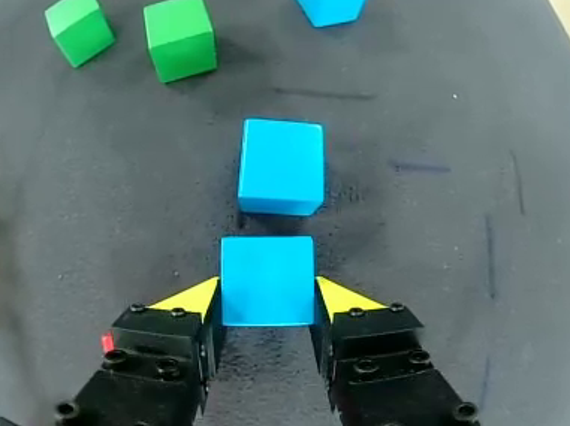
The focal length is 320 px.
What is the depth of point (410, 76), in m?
0.163
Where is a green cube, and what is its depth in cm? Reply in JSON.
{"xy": [181, 42], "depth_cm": 12.9}
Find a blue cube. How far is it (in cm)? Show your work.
Position in the image: (267, 274)
Opposite edges: (220, 281), (313, 281)
Size in pixels = 313 - 220 = 93 px
True size ~ 3.0 cm
Depth = focal length * true size / size in pixels = 320 * 3.0 / 93 = 10.3 cm
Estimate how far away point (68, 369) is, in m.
0.100
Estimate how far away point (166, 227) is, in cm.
12.7
